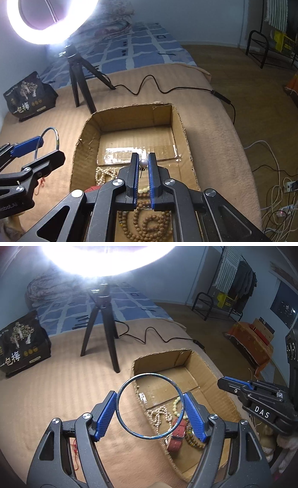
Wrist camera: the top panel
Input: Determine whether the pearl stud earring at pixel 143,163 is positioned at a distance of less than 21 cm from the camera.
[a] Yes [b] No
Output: a
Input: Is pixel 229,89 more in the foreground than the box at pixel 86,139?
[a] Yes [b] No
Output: b
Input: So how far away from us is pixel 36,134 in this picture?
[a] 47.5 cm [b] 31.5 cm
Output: b
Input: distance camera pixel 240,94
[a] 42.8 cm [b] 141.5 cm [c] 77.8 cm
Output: c
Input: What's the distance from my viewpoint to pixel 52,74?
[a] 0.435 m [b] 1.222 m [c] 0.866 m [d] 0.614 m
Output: d
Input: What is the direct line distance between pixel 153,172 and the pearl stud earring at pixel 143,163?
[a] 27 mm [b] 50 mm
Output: b
